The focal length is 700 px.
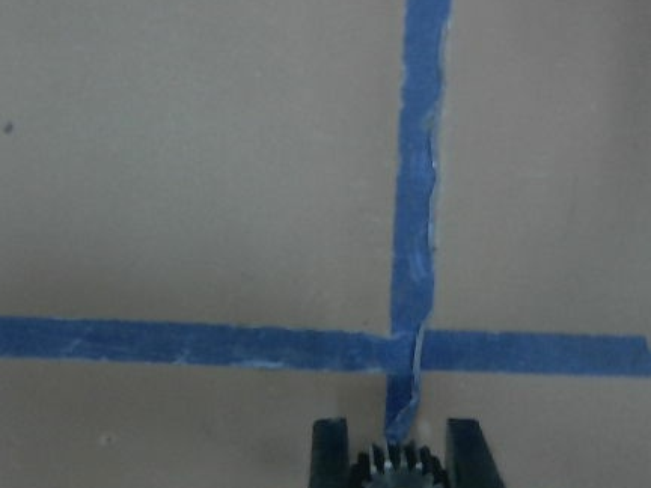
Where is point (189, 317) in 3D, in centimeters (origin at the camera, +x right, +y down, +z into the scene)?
(-3.2, 1.7, 16.4)

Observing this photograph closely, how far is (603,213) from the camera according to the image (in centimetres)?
15.7

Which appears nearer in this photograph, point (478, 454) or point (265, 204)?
point (478, 454)

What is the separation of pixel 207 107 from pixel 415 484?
3.53 inches

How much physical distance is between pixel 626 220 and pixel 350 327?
0.221 feet

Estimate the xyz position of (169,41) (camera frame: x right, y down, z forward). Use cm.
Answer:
(-3.4, -4.5, 15.3)

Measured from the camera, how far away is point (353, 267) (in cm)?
16.1

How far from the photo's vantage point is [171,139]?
157 mm

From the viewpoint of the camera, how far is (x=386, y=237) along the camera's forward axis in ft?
0.522

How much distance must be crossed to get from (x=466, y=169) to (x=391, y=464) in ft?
0.214

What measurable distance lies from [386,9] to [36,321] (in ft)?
0.351

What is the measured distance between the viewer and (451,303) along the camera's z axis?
0.530 ft

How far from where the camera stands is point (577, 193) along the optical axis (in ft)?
0.512

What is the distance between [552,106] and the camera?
15.3 centimetres

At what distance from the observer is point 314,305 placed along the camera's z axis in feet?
0.533

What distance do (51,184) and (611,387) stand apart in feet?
0.451

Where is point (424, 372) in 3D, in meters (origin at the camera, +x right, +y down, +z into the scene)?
(0.023, 0.030, 0.165)

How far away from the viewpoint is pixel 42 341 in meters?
0.166
